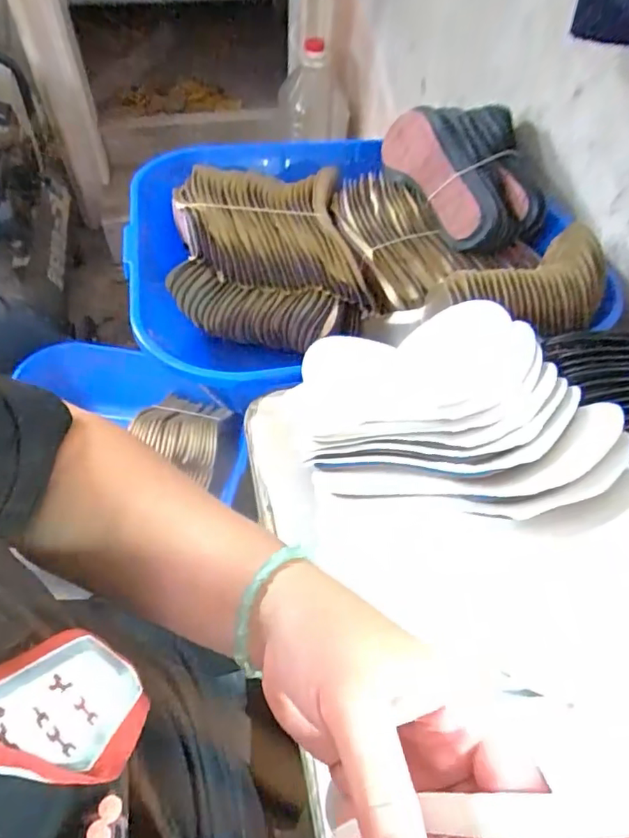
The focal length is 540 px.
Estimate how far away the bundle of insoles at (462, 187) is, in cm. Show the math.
Edges: (391, 170), (532, 171)
Physical size ~ 20.8 cm
Size in the image = sqrt((532 - 391)**2 + (171 - 170)**2) = 141 px
Depth = focal length * physical size / size in the image = 540 * 20.8 / 141 = 79.7 cm
